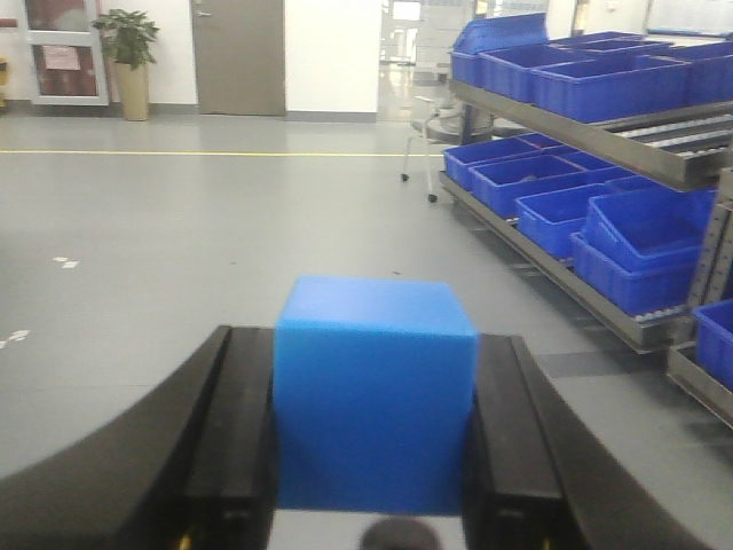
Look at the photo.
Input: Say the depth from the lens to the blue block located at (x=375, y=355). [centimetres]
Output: 9.2
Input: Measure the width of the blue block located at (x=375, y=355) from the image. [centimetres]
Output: 3.3
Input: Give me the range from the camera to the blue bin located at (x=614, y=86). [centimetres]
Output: 197.0
